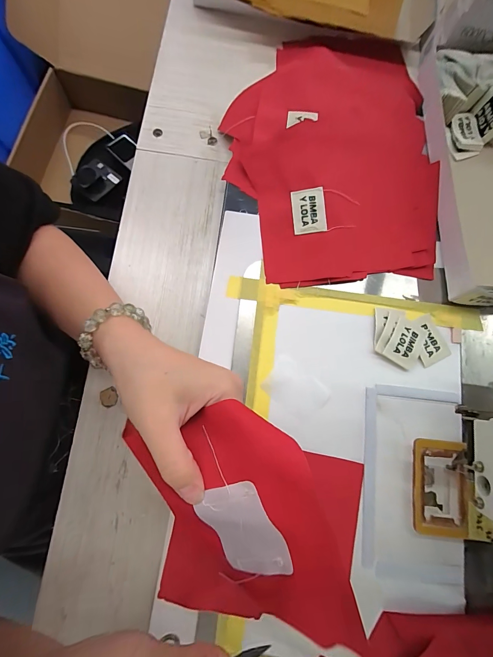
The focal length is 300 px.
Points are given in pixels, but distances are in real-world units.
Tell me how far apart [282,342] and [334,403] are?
0.082m

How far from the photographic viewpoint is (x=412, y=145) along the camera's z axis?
374 mm

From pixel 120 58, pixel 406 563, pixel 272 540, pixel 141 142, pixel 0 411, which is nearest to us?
pixel 272 540

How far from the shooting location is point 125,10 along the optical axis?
29.25 inches

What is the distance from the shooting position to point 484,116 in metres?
0.376

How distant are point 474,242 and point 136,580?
1.736 feet

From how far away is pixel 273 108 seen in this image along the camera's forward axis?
0.361 m

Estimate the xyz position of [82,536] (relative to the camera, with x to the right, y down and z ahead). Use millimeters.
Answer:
(-154, 196, 286)

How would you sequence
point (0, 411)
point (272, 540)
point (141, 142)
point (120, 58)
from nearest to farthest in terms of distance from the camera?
point (272, 540) → point (0, 411) → point (141, 142) → point (120, 58)

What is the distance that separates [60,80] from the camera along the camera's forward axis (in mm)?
591

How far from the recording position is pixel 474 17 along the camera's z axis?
1.163ft

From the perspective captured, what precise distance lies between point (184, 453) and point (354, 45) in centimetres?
55.3

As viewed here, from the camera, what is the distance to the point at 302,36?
41.5 cm

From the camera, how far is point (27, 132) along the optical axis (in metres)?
0.552

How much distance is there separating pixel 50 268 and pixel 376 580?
39.5cm

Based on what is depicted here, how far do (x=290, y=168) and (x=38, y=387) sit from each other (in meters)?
0.329

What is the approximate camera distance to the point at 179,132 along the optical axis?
380 millimetres

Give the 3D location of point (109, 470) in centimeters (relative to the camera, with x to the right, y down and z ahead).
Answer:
(-13.5, 13.9, 29.8)

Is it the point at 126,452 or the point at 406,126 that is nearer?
the point at 126,452

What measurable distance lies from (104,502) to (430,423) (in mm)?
329

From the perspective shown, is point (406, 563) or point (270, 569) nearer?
point (270, 569)

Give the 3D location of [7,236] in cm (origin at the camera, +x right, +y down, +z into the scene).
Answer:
(-17.9, -6.9, 22.9)

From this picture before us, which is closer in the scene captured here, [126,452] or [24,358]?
[24,358]
